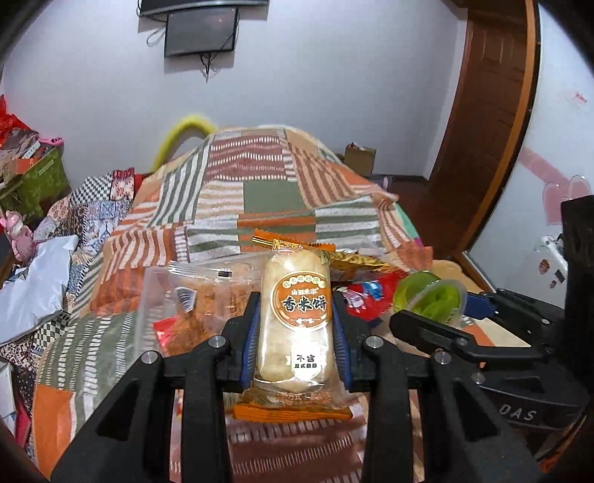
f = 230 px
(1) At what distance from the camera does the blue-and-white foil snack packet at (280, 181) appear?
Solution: There isn't a blue-and-white foil snack packet in this view.
(2) At which pixel can you see the orange oval label, and how far away, in cm?
Solution: (296, 309), 10.1 cm
(3) What depth does the camera see the point at (401, 307) at?
Solution: 13.6 cm
(4) Check which of the jelly cup at (435, 298) and the point at (330, 377) is farther from the camera.
Solution: The jelly cup at (435, 298)
